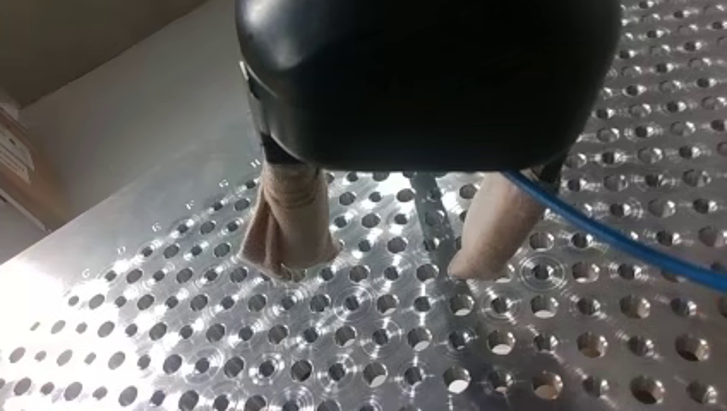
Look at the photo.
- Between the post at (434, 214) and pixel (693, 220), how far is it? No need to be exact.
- 9 centimetres
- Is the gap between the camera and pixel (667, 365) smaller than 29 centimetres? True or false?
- true
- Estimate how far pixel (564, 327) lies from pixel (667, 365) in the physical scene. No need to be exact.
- 3 centimetres
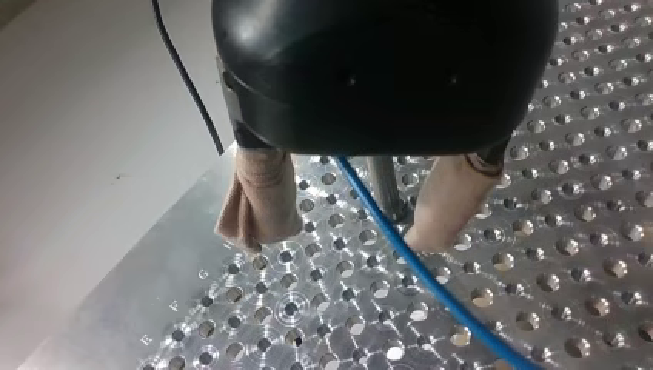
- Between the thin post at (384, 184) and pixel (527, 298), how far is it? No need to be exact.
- 8 centimetres
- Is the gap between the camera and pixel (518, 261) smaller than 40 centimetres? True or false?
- true
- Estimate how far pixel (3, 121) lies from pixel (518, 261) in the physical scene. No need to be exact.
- 180 centimetres
